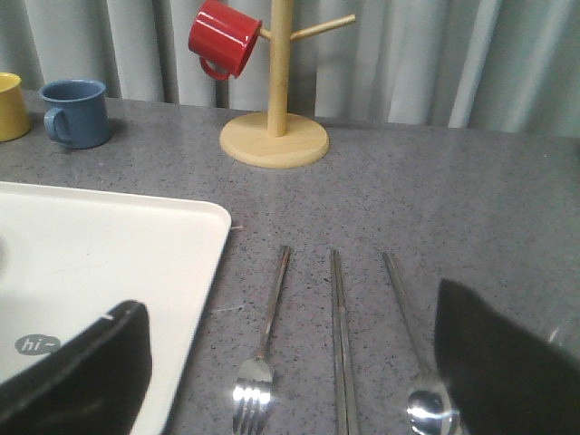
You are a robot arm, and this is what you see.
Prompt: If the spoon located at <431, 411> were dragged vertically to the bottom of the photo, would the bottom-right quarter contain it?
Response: yes

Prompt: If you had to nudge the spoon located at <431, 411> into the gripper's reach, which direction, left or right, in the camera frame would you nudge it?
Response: left

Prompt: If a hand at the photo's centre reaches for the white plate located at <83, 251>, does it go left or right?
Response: left

